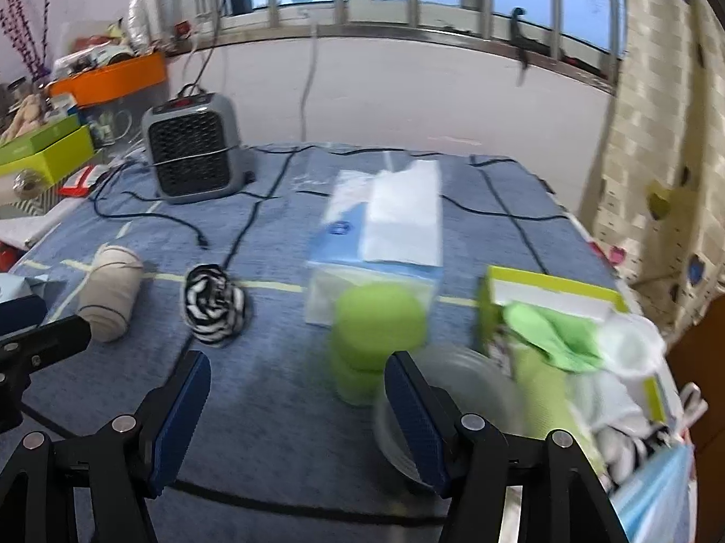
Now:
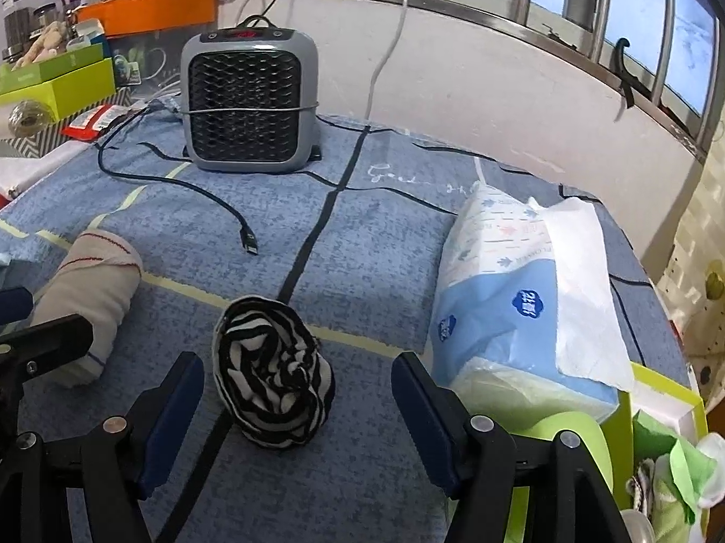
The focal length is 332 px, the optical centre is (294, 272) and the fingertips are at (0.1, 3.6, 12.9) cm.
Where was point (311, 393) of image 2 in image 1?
[230, 305]
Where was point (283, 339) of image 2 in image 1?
[214, 282]
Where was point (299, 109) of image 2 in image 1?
[227, 149]
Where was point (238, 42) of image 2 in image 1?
[177, 111]
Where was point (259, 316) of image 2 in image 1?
[203, 273]
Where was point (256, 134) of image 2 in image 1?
[201, 172]
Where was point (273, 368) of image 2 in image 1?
[211, 300]
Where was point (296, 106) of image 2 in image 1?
[224, 147]
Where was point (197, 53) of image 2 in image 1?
[151, 123]
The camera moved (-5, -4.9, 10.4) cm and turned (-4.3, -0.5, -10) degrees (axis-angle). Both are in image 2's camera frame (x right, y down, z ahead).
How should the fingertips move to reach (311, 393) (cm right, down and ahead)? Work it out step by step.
Match in image 1: (230, 305)
Lens distortion: small
Without the rotation = (230, 305) rotated by (4.3, 0.5, 10) degrees = (231, 269)
Parallax in y = 269 - 393 = -124 px
Pixels from centre = 269 - 272 = -3 px
Depth = (focal length * move down - pixels from centre * move ahead) / parallax = (332 * (-4.9) - (-3) * 10.4) / (-124) = (-1626.8 - (-31.2)) / (-124) = -1595.6 / (-124) = 12.9 cm
Right of the camera ≈ 0.7 cm
Down from the camera ≈ 4.9 cm
From the fingertips = (right, down, depth) - fingertips = (0.7, 4.9, 12.9) - (0.1, 3.6, 12.9) = (0.6, 1.3, 0.0) cm
Is that point where the fingertips would close? maybe
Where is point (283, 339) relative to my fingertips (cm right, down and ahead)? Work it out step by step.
Match in image 1: (214, 282)
Lens distortion: small
Without the rotation = (214, 282) rotated by (4.3, 0.5, 10) degrees = (219, 243)
Parallax in y = 243 - 339 = -96 px
Pixels from centre = 243 - 272 = -29 px
Depth = (focal length * move down - pixels from centre * move ahead) / parallax = (332 * (-4.9) - (-29) * 10.4) / (-96) = (-1626.8 - (-301.6)) / (-96) = -1325.2 / (-96) = 13.8 cm
Right of the camera = (x - centre x) * depth / focal length = (283 - 294) * 13.8 / 332 = -0.5 cm
Down from the camera = (y - centre y) * depth / focal length = (339 - 272) * 13.8 / 332 = 2.8 cm
From the fingertips = (right, down, depth) - fingertips = (-0.5, 2.8, 13.8) - (0.1, 3.6, 12.9) = (-0.6, -0.8, 0.9) cm
Is that point where the fingertips would close? maybe
